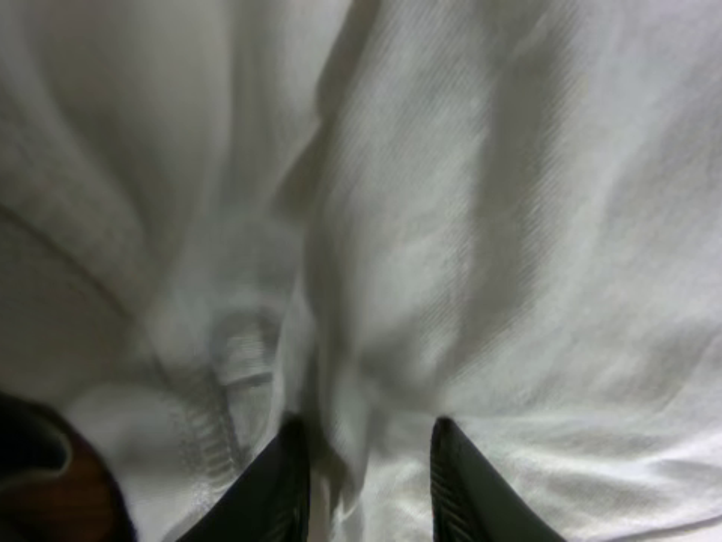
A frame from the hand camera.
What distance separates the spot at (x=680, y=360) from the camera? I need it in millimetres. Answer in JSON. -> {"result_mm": 99}
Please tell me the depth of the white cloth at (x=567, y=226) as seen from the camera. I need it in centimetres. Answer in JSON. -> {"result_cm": 8.1}
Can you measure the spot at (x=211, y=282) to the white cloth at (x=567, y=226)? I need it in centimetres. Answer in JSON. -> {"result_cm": 6.0}
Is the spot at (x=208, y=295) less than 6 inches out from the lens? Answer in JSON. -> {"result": true}
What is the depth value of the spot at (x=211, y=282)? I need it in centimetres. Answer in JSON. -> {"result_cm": 8.0}
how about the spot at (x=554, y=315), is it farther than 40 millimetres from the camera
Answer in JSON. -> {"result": true}
